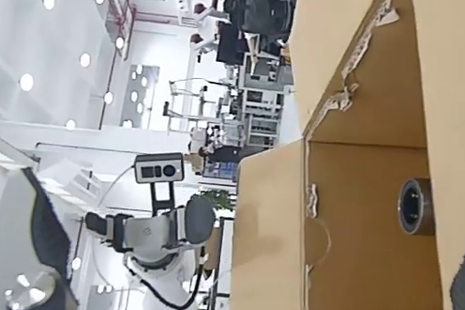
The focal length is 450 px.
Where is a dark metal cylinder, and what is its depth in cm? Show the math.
Position in the image: (414, 206)
Edges: (416, 178), (416, 234)
Size in the image = 234 - 178 = 56 px
True size ≈ 5.4 cm
Depth = focal length × true size / size in the image = 450 × 5.4 / 56 = 43.4 cm
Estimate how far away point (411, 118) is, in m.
0.450
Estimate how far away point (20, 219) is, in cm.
9.7
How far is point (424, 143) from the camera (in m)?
0.527
